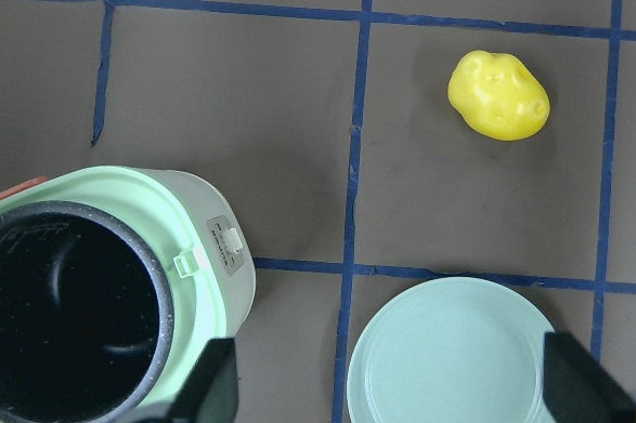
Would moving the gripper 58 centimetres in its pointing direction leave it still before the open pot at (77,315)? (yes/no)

no

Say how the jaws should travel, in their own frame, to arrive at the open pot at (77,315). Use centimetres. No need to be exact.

left: 24 centimetres / down: 9 centimetres / forward: 25 centimetres

